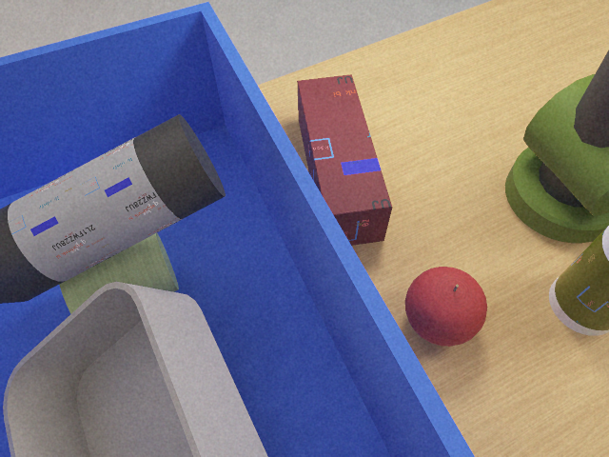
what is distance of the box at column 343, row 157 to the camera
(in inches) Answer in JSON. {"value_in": 20.5}
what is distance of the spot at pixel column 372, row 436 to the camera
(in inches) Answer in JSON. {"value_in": 17.0}
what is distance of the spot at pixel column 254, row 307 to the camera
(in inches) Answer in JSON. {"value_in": 19.6}
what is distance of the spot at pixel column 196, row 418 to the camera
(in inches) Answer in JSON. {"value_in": 12.3}
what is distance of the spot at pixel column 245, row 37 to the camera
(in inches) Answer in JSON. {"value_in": 71.5}
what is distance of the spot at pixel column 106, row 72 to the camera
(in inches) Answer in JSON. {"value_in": 20.0}
